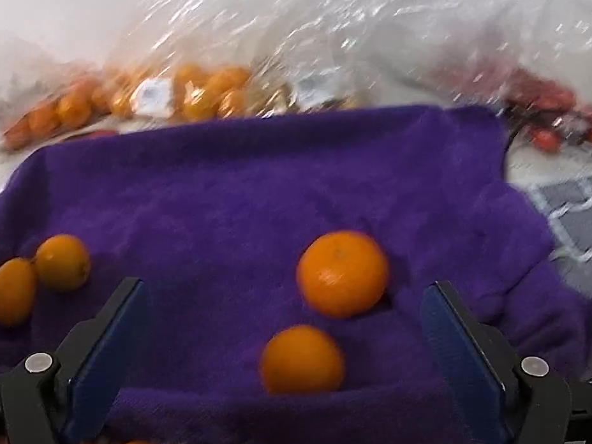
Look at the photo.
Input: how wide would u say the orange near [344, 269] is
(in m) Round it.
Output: It measures about 0.04 m.
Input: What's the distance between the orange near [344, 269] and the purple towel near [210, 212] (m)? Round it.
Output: My estimate is 0.11 m.
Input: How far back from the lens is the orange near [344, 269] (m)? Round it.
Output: The camera is 0.17 m from the orange near [344, 269].
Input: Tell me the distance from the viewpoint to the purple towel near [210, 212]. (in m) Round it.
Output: The purple towel near [210, 212] sits about 0.25 m away.
